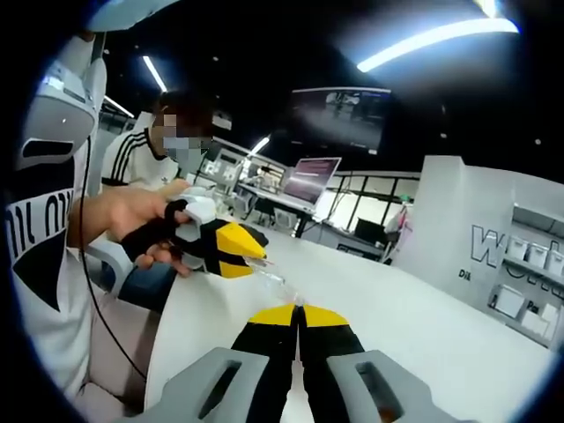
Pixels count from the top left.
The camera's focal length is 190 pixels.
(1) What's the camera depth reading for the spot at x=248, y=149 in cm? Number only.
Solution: 527
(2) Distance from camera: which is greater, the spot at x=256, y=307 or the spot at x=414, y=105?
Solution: spot at x=414, y=105
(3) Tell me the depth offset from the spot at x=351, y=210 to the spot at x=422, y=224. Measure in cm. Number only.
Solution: -230
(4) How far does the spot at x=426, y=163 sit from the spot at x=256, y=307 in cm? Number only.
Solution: 331
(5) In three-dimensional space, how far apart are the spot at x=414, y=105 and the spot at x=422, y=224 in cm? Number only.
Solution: 172
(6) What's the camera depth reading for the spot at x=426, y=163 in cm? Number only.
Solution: 239
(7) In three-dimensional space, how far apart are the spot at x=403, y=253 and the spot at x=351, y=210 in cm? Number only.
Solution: 230
